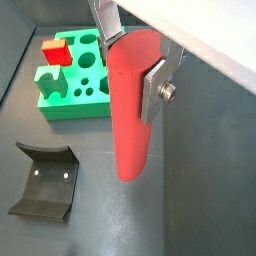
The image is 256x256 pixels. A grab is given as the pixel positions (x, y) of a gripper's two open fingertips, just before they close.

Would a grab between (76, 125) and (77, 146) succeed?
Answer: No

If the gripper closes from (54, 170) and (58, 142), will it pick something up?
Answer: Yes

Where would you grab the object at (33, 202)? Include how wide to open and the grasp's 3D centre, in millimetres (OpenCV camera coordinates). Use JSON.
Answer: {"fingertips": [[30, 163], [31, 141]], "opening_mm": 43, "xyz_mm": [-220, 42, 363]}

